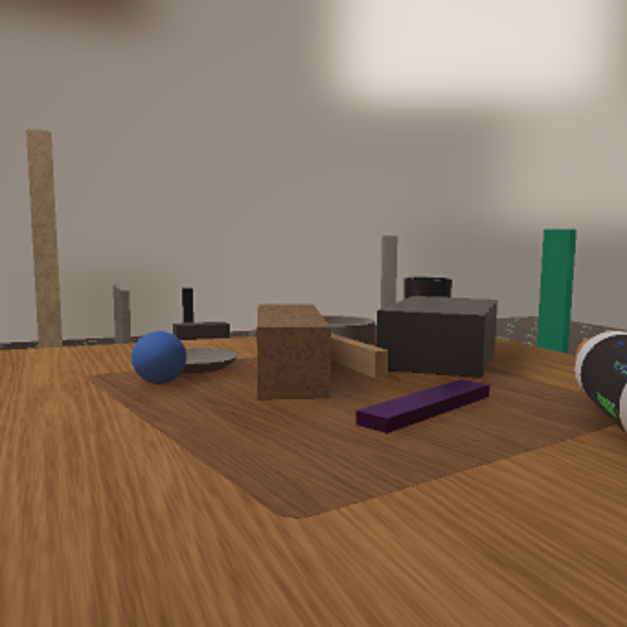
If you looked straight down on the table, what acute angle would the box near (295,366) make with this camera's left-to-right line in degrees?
About 85 deg.
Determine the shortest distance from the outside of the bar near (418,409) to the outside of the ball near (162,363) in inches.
About 7 inches.
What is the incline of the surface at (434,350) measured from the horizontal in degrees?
About 90 deg.
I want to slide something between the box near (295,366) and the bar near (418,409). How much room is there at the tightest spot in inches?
About 2 inches.
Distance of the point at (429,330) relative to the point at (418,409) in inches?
About 6 inches.
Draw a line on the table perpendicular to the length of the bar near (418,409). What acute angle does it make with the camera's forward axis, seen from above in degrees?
About 45 deg.
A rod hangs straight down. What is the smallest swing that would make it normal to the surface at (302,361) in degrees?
About 90 deg.
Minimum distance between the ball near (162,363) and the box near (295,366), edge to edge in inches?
About 2 inches.
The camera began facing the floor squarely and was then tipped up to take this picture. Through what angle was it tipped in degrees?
About 83 deg.
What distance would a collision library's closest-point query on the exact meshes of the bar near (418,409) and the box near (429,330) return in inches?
About 2 inches.
